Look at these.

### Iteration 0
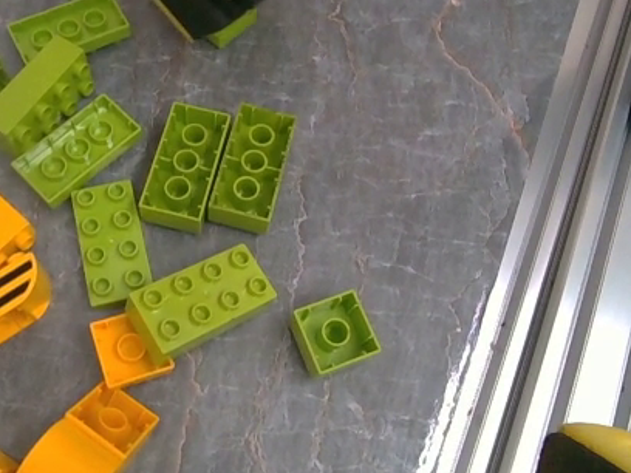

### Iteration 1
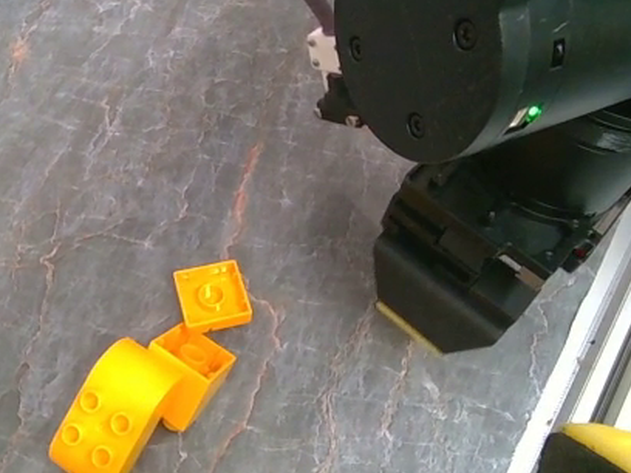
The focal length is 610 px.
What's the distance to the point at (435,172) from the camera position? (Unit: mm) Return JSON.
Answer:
{"estimate_mm": 230}
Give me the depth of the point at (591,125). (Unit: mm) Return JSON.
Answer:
{"estimate_mm": 194}
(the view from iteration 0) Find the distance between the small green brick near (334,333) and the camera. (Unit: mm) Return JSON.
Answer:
{"estimate_mm": 296}
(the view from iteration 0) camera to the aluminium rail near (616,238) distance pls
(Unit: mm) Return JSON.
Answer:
{"estimate_mm": 357}
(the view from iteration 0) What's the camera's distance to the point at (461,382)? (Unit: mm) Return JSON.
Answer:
{"estimate_mm": 312}
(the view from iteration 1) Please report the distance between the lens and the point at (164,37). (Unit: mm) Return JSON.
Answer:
{"estimate_mm": 383}
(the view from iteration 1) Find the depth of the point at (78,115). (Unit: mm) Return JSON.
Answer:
{"estimate_mm": 347}
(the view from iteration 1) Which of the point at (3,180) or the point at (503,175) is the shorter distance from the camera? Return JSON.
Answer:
{"estimate": "point at (503,175)"}
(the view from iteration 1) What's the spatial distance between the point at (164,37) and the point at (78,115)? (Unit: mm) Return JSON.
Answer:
{"estimate_mm": 80}
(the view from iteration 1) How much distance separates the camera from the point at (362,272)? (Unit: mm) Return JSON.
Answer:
{"estimate_mm": 323}
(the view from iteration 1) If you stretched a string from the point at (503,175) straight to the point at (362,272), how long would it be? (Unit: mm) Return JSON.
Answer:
{"estimate_mm": 114}
